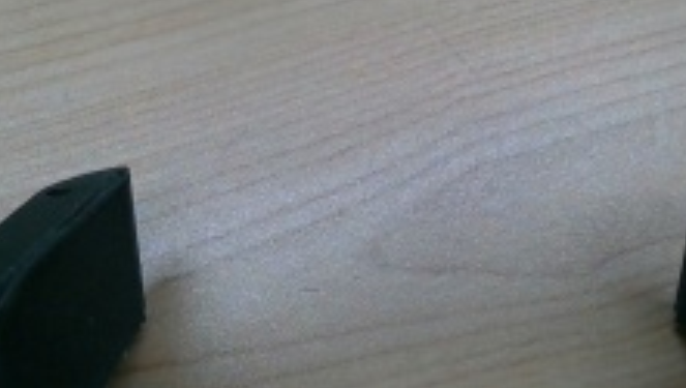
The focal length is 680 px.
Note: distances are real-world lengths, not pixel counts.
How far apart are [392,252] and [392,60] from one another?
0.04 m

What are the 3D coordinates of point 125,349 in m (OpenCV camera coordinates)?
(-0.030, 0.021, 0.093)

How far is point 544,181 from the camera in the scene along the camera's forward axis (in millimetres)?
113

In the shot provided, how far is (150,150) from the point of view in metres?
0.12

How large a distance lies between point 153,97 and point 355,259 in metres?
0.05

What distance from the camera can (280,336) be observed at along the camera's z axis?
102 mm

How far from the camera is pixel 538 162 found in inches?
4.51

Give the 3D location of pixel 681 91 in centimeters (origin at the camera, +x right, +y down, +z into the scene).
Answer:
(6.1, -1.9, 12.1)

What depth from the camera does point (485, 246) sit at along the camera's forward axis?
0.11 metres

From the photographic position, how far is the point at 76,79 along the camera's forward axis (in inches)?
4.79

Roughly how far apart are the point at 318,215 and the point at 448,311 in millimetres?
26

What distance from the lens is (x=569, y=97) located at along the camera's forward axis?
0.395ft

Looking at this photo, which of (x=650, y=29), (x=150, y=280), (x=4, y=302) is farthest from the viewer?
(x=650, y=29)

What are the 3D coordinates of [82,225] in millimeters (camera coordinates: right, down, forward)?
(-29, 3, 75)

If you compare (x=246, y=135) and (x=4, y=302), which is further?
(x=246, y=135)

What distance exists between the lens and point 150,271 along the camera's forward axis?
0.349ft

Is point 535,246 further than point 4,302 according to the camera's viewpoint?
Yes

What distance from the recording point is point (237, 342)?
10.1cm

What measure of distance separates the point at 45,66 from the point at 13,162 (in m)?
0.02

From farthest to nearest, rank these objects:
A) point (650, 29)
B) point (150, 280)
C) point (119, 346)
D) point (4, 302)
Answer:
1. point (650, 29)
2. point (150, 280)
3. point (119, 346)
4. point (4, 302)

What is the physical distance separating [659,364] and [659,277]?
1.4cm

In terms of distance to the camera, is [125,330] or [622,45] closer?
[125,330]

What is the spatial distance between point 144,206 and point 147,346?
23 millimetres
